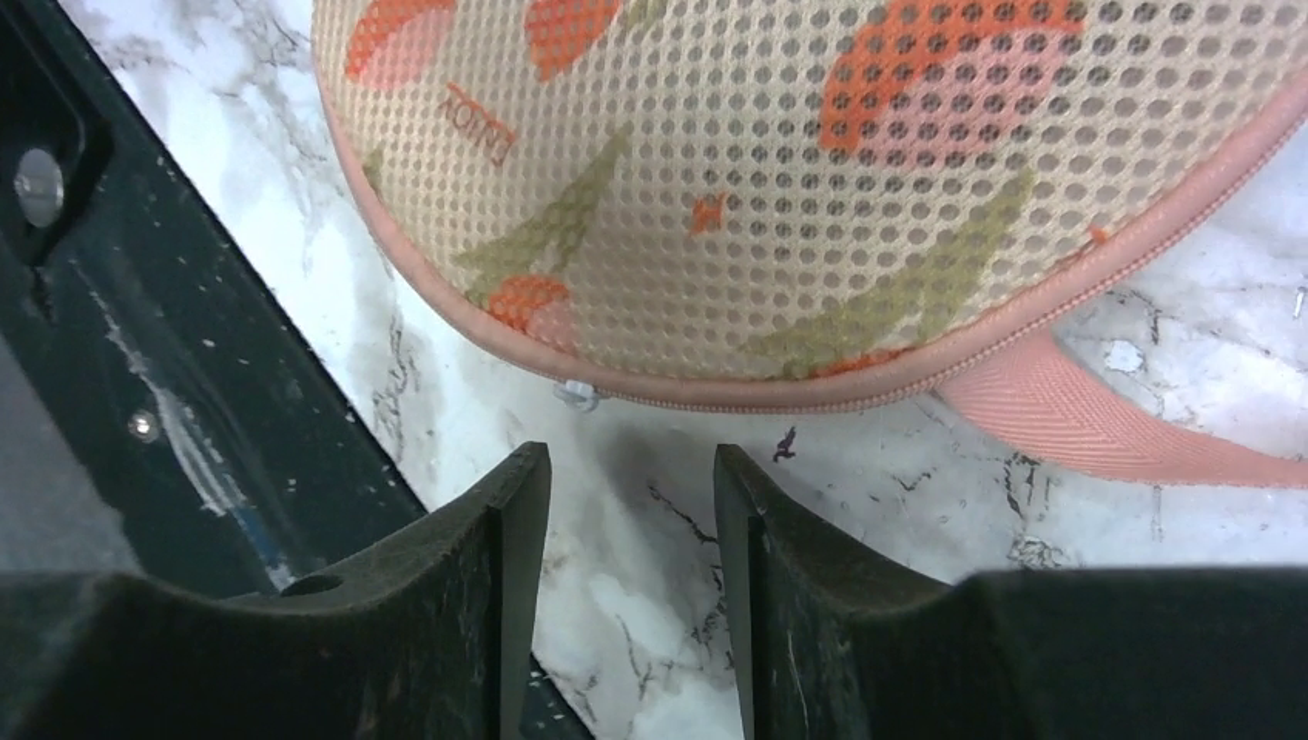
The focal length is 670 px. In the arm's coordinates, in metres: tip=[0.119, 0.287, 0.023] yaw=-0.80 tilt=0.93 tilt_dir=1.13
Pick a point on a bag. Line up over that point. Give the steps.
Bag: at (742, 207)
Spot straight below the gripper: (652, 449)
Error right in the image ≈ 0.040 m
Error up in the image ≈ 0.044 m
Image right, in the arm's axes = (cos(yaw), sin(yaw)) = (cos(-0.80), sin(-0.80)) = (0.697, -0.717)
Image up, in the arm's axes = (-sin(yaw), cos(yaw)) = (0.717, 0.697)
Move = error right × image right + error up × image up = 0.040 × (0.697, -0.717) + 0.044 × (0.717, 0.697) = (0.059, 0.002) m
New position = tip + move = (0.119, 0.287) + (0.059, 0.002) = (0.178, 0.289) m
Length of the move = √(0.059² + 0.002²) = 0.059 m
Lined up already (within 0.02 m)? 0.059 ≥ 0.02, so no
